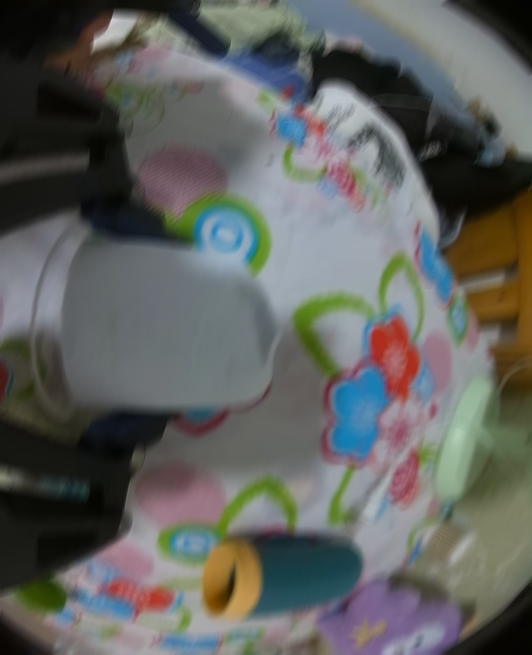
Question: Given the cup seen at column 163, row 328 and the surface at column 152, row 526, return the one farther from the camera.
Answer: The surface at column 152, row 526, it's more distant.

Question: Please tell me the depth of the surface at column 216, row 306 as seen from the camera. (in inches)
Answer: Approximately 3.2 inches.

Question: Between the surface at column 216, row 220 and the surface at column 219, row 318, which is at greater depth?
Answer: The surface at column 216, row 220 is farther.

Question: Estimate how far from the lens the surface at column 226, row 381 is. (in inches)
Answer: The camera is 3.4 inches from the surface at column 226, row 381.

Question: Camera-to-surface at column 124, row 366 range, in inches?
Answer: Estimated at 2.8 inches.

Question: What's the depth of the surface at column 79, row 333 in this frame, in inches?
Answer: Its depth is about 2.6 inches.

